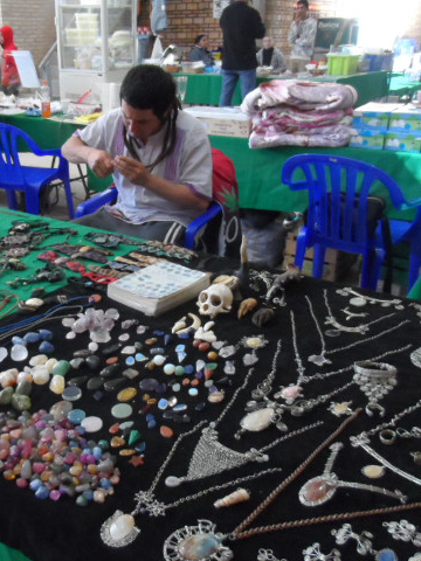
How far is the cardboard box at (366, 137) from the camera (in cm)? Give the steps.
Edges: (352, 136), (385, 139)
Actual size ≈ 18.7 cm
Size in pixels = √((385 − 352)² + (139 − 136)²) = 33 px
Focal length ≈ 520 px
Distance from the camera = focal length × actual size / size in pixels = 520 × 18.7 / 33 = 294.7 cm
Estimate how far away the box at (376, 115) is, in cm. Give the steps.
Edges: (355, 109), (396, 109)
Actual size ≈ 23.1 cm
Size in pixels = 396 − 355 = 41 px
Distance from the camera = focal length × actual size / size in pixels = 520 × 23.1 / 41 = 293.0 cm
